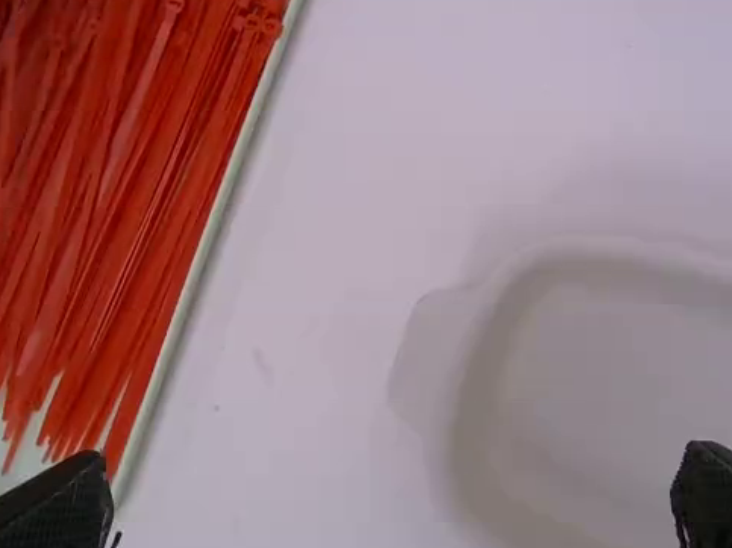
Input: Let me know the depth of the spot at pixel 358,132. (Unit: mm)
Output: 311 mm
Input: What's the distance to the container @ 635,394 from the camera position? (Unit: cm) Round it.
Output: 26 cm
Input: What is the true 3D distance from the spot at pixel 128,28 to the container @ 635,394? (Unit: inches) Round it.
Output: 13 in
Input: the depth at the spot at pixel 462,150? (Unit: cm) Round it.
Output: 30 cm
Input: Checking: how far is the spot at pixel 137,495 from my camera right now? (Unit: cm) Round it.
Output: 32 cm
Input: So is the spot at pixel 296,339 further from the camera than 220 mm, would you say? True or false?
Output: true
